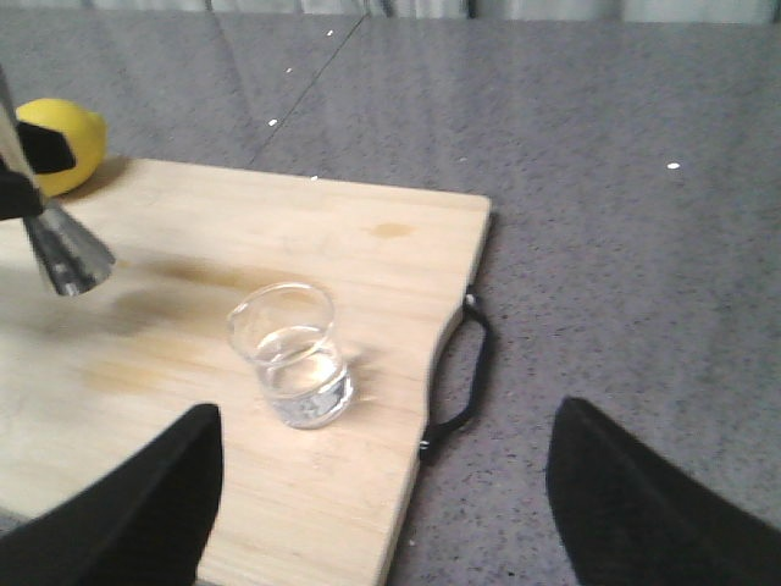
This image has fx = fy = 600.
In the approach direction, what's the distance between the fingertips and the lemon? Reply in plain English.
Answer: 36 centimeters or so.
From the jaws, how far left or right is the black handle? Reply in plain English.
Answer: Around 2 centimeters right.
Do we move right or left to line up with the cutting board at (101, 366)? Reply in plain English.
Answer: Left, judging by the image.
